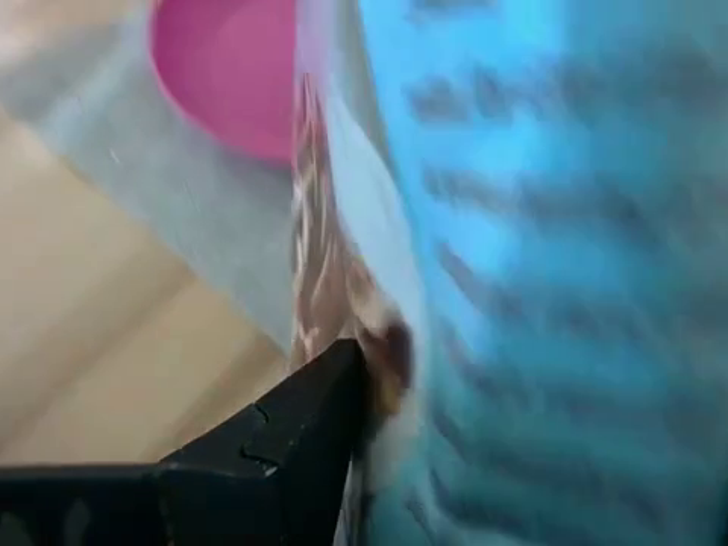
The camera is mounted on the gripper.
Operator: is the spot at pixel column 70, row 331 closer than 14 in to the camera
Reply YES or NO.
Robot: YES.
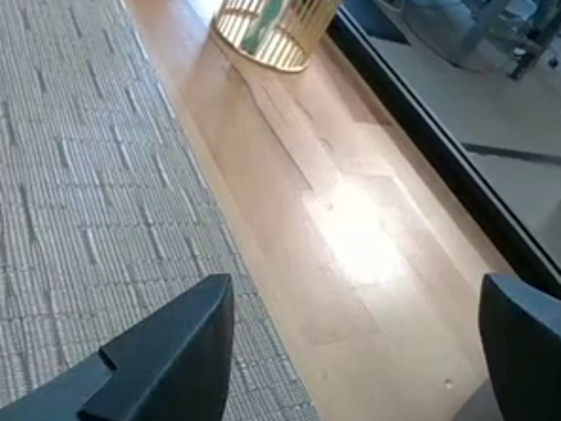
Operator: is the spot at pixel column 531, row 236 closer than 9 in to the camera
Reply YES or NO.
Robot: NO.
